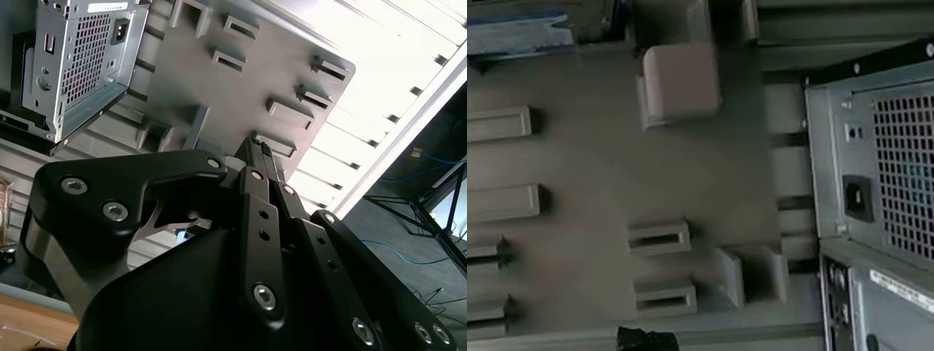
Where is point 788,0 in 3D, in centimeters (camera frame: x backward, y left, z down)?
(-38.9, -5.5, -11.1)

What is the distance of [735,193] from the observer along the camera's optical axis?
385 millimetres

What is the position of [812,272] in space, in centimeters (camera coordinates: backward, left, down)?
(-40.2, -6.8, 6.0)

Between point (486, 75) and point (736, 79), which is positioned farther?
point (736, 79)

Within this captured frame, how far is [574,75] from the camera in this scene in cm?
36.3

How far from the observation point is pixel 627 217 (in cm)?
37.4

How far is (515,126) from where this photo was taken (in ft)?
1.151

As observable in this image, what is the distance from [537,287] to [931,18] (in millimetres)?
300

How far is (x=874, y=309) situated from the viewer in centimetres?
32.7

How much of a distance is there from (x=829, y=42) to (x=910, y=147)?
0.388 feet

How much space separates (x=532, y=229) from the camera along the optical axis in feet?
1.197

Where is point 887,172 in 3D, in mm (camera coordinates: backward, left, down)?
(-327, -93, -2)

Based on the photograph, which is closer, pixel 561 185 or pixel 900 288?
pixel 900 288

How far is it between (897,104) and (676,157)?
0.431ft

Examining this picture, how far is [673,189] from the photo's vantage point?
0.378 meters

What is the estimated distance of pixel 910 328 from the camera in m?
0.290

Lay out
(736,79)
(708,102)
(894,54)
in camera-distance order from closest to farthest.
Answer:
(708,102) → (894,54) → (736,79)

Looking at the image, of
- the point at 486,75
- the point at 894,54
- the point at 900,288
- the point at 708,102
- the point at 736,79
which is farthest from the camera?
the point at 736,79

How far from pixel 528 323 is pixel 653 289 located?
0.265 ft

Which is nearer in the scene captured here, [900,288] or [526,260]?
[900,288]

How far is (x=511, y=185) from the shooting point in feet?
1.168

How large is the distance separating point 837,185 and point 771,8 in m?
0.118
